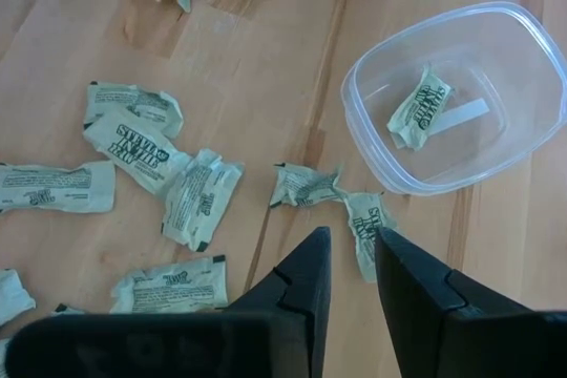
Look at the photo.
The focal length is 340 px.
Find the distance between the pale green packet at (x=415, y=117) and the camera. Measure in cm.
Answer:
roughly 23.1 cm
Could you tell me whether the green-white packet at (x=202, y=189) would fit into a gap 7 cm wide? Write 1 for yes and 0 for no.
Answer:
1
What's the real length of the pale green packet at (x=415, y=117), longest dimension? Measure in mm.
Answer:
roughly 57 mm
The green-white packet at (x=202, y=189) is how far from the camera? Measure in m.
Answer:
roughly 0.194 m
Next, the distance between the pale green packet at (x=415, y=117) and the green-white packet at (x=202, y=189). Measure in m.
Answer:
roughly 0.144 m
